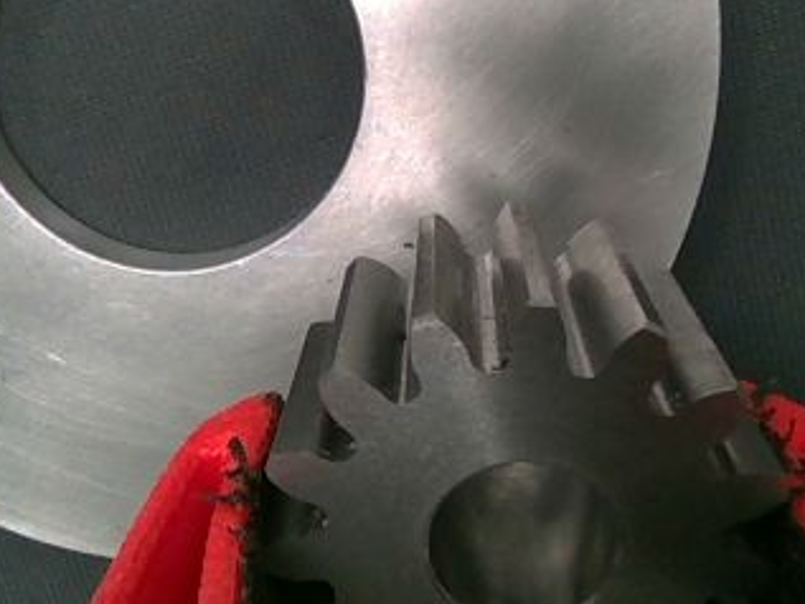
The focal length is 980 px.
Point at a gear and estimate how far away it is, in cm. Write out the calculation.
Pixel: (521, 458)
Opposite edges: (286, 412), (746, 551)
Span in the image = sqrt((746 - 286)^2 + (551 - 412)^2) = 481 px
Real span ≈ 3.8 cm
Distance from the camera = focal length * real span / span in the image = 980 * 3.8 / 481 = 7.7 cm
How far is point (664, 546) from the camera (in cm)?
7.7
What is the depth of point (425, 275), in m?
0.083
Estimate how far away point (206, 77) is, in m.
0.126
